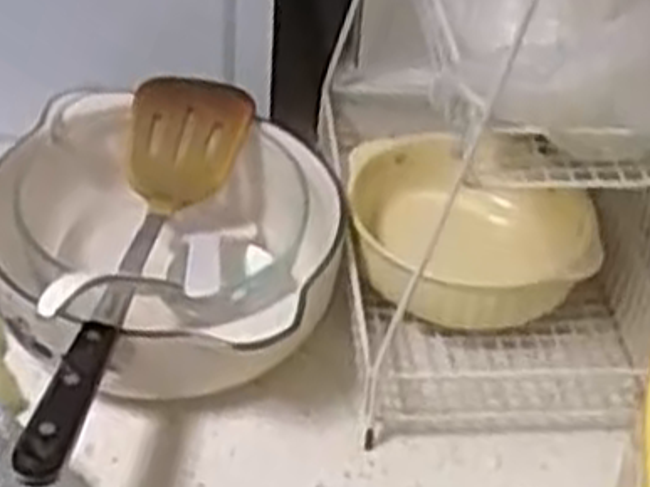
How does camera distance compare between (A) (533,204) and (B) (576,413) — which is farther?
(A) (533,204)

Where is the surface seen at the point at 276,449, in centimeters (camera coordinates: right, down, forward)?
(-2.9, 12.3, 76.7)

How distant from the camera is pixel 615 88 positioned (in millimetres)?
624

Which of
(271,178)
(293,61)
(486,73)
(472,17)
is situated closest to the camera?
(486,73)

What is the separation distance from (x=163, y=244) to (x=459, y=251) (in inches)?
8.28

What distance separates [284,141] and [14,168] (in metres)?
0.18

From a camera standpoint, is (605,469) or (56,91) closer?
(605,469)

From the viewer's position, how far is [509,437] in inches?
30.34

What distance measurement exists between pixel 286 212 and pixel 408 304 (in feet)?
0.37

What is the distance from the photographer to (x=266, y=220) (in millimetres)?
872

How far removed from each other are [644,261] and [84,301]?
0.34 meters

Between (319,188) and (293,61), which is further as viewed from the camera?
(293,61)

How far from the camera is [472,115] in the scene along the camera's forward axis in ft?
2.09

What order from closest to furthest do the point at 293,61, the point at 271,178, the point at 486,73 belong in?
the point at 486,73 → the point at 271,178 → the point at 293,61

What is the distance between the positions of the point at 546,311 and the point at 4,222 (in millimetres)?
341

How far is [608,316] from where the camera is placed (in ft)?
2.69

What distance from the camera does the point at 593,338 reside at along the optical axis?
2.695ft

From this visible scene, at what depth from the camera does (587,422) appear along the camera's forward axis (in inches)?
30.40

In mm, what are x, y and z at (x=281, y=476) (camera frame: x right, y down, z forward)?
(-26, 136, 748)

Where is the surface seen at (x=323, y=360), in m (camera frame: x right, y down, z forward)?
(-0.001, 0.074, 0.811)

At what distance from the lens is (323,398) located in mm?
791

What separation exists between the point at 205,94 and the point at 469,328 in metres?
0.24

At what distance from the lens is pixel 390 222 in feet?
2.99
